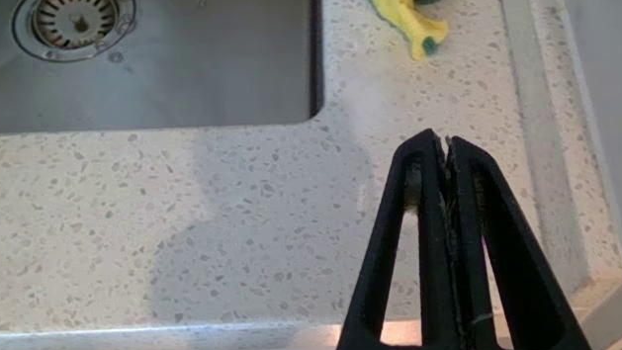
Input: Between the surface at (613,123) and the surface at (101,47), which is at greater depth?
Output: The surface at (101,47)
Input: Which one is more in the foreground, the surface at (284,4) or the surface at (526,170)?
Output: The surface at (526,170)
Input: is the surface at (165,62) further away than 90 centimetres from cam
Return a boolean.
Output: False
